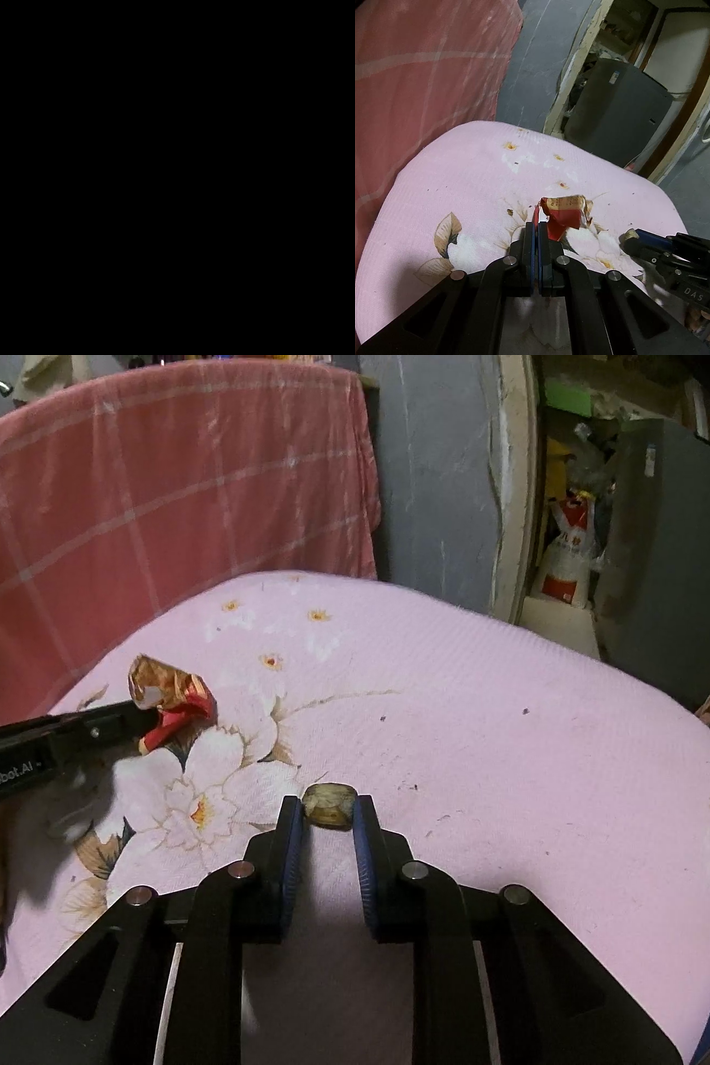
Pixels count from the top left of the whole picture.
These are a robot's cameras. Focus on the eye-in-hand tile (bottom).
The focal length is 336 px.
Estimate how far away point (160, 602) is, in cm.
28.1
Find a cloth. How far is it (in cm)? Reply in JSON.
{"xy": [490, 737], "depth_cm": 13.6}
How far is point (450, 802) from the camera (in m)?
0.120
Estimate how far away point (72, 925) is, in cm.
8.6
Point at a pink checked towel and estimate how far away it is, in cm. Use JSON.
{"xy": [135, 492], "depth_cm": 20.0}
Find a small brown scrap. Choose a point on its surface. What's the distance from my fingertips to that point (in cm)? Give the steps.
Where the fingertips would meet: at (325, 811), depth ~ 12.9 cm
Small brown scrap: at (329, 800), depth ~ 12.2 cm
Forward = object depth - fingertip depth = 12.2 - 12.9 = -0.7 cm
Right of the fingertips ~ 0.2 cm
Down from the fingertips ~ -0.6 cm
Straight-line distance = sqrt(forward**2 + right**2 + down**2) = sqrt((-0.7)**2 + 0.2**2 + (-0.6)**2) = 0.9 cm
